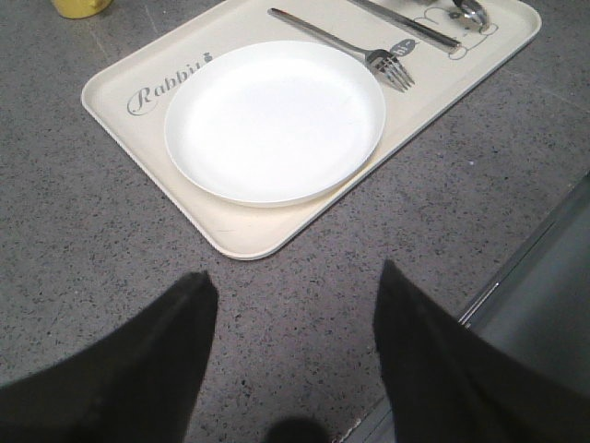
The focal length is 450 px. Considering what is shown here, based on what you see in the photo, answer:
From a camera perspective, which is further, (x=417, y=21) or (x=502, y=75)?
(x=417, y=21)

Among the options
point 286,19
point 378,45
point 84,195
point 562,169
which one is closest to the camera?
point 562,169

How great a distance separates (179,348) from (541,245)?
286 mm

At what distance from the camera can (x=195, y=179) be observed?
0.354 m

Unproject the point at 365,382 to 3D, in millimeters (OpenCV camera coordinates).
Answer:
(41, 108, 270)

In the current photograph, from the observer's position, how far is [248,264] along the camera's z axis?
322mm

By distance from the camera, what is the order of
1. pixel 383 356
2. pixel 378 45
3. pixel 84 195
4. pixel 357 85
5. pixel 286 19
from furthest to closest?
pixel 286 19, pixel 378 45, pixel 357 85, pixel 84 195, pixel 383 356

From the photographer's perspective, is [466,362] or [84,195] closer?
[466,362]

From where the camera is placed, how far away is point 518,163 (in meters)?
0.347

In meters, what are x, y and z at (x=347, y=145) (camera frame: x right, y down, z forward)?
(0.042, -0.046, 0.370)

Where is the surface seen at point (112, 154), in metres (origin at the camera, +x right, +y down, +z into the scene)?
(-0.160, -0.040, 0.397)

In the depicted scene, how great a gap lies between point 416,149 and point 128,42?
0.328 metres

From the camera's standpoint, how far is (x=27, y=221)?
365 mm

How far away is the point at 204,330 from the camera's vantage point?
11.0 cm

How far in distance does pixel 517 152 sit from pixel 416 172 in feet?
0.260

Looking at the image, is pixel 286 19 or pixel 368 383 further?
pixel 286 19

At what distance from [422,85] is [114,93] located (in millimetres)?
289

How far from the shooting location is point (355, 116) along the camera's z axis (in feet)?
1.265

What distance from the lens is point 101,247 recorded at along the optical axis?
1.125ft

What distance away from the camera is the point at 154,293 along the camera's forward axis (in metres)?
0.317

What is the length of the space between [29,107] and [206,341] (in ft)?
1.401

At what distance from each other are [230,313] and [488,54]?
0.323 m

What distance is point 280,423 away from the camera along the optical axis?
0.262 meters
